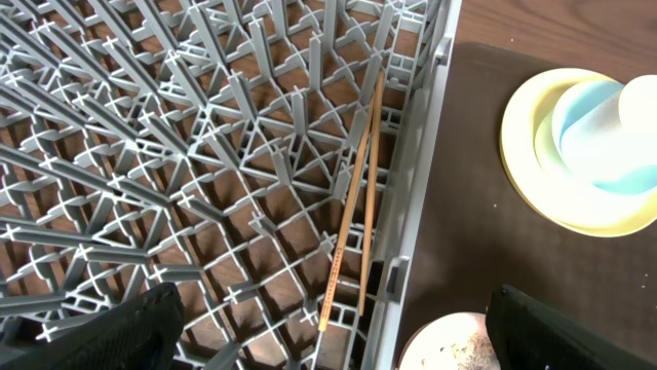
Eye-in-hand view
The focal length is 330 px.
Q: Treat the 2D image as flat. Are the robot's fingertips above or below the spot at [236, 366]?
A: The robot's fingertips appear above the spot at [236, 366] in the 2D image.
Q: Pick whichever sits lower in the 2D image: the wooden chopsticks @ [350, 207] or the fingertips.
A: The fingertips are lower in the 2D image.
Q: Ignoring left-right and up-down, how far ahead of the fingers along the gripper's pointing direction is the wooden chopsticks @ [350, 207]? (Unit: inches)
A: 8.0 in forward.
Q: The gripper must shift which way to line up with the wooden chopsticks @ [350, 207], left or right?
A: Right, as far as I can tell.
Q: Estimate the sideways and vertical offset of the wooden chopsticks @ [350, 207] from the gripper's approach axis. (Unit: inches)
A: The gripper should go 0.8 in right and 3.3 in down.
